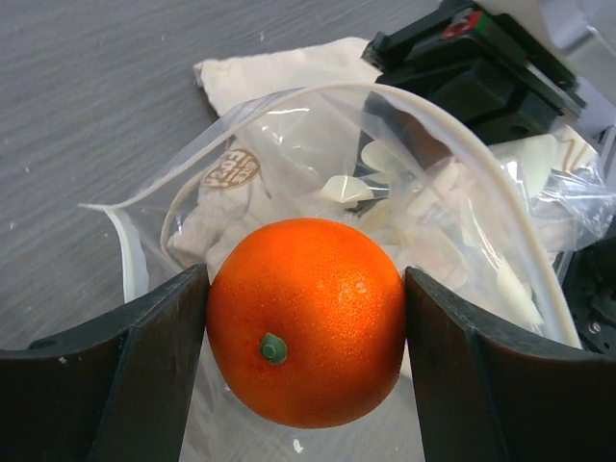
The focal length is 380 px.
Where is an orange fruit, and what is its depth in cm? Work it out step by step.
Position in the image: (306, 317)
Edges: (306, 218), (306, 427)
Apparent size = 427 - 218 = 209 px
Physical size ≈ 6.7 cm
Depth = focal length · physical size / apparent size = 380 · 6.7 / 209 = 12.2 cm
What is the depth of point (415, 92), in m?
0.197
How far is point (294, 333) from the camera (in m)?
0.111
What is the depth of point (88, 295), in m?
0.235
